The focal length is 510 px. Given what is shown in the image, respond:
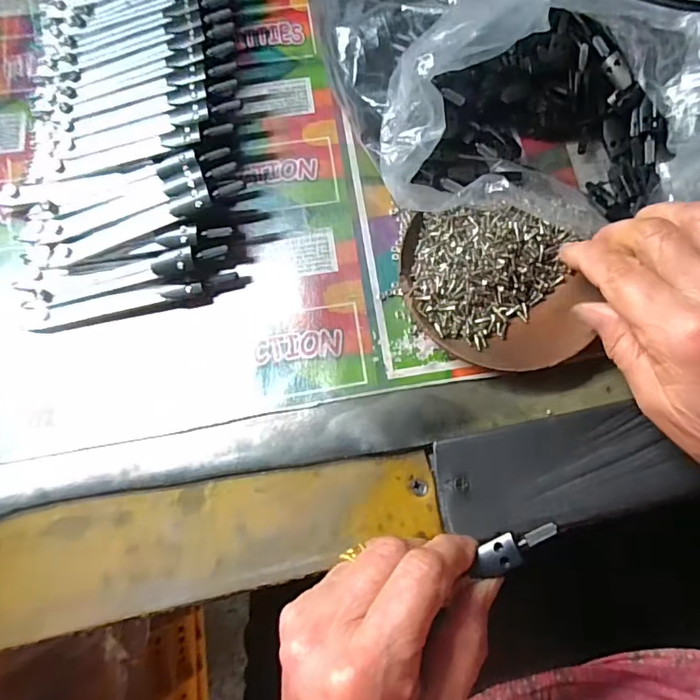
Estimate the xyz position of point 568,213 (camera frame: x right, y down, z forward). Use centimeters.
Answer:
(12.4, -7.7, 27.1)

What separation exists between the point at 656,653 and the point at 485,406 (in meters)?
0.241

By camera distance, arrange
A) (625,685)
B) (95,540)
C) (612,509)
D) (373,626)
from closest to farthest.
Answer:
1. (373,626)
2. (612,509)
3. (95,540)
4. (625,685)

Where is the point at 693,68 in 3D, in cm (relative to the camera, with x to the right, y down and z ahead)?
(19.0, -15.6, 25.2)

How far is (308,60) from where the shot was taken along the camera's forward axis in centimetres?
34.2

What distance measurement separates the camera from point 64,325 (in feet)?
0.983

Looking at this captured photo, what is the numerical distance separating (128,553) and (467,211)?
0.240 metres

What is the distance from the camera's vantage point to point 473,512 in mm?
243

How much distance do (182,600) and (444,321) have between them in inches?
7.04

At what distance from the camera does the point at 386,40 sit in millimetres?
271

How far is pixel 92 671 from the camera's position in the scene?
0.583 m

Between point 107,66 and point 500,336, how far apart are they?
0.287m

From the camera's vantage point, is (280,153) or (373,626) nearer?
(373,626)

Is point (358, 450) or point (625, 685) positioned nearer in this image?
point (358, 450)

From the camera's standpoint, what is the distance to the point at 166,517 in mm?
267

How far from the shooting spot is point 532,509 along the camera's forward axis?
24.0cm

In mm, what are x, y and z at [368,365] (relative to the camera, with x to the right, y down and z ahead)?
(12, 7, 275)

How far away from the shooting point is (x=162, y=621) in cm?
70.9

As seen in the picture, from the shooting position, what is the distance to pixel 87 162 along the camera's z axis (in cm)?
31.2

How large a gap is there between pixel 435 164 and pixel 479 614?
0.222m

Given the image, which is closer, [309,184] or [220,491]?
[220,491]

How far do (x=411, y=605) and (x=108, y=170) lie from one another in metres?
0.275

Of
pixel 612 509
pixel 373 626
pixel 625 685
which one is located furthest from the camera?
pixel 625 685
